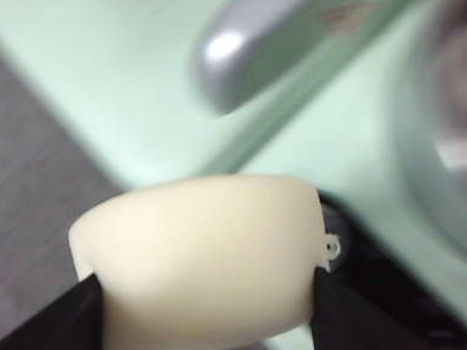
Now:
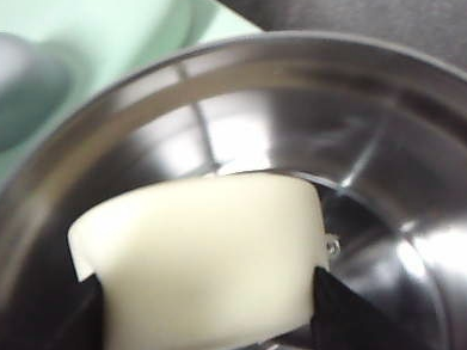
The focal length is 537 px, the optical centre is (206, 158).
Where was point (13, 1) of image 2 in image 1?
out of view
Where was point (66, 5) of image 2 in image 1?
out of view
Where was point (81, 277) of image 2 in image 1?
on the gripper
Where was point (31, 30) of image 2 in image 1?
out of view
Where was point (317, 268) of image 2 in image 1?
on the gripper
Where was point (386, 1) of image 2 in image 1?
out of view
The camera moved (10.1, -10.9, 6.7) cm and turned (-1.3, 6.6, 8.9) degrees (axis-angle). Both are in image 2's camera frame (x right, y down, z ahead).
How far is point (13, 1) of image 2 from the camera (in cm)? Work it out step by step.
Same point in image 1: out of view, so can't triangulate
Depth: about 19.0 cm
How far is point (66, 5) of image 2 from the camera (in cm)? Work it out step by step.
Same point in image 1: out of view, so can't triangulate
Depth: about 18.8 cm
